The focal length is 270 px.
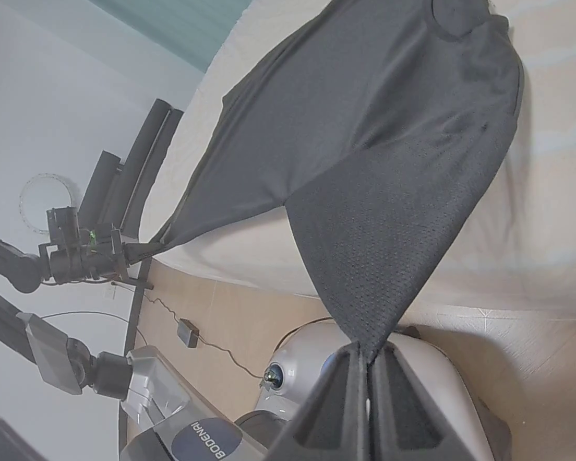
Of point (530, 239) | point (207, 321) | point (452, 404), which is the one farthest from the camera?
point (207, 321)

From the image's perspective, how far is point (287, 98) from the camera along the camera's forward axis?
390 millimetres

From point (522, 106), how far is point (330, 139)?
181mm

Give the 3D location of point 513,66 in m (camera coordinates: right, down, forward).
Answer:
(0.157, -0.119, 0.128)

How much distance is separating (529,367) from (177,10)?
9.283 feet

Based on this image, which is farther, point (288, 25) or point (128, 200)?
point (128, 200)

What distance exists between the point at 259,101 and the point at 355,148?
1.078 ft

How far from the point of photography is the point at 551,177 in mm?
110

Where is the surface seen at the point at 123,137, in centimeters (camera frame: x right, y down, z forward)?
(-146.3, -75.5, 219.0)

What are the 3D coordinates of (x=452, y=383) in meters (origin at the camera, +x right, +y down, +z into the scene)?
(0.191, 0.197, 0.271)

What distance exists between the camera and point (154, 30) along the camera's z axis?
200.3cm

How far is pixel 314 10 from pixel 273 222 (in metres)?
0.49

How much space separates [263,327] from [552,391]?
0.88 m

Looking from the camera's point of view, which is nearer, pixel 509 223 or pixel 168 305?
pixel 509 223

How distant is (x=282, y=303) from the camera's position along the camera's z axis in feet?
3.12

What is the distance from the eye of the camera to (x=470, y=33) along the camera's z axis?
0.542 ft

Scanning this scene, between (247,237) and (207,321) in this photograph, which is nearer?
(247,237)

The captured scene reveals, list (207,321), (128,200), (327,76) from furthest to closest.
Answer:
(128,200) > (207,321) > (327,76)

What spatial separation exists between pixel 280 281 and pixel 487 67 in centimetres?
35.7

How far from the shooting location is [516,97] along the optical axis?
0.12 m

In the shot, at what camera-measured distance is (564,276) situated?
0.11 m

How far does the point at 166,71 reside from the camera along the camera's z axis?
2.27m

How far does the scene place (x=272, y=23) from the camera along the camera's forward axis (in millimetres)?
681
